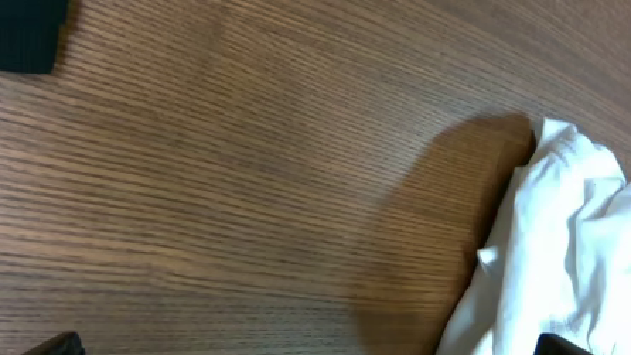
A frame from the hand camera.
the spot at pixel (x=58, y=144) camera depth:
14.0 cm
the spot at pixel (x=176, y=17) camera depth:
15.2 cm
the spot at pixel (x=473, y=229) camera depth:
24.8 cm
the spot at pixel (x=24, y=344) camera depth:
14.4 cm
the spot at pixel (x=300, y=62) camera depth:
17.8 cm
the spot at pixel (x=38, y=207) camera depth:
14.0 cm
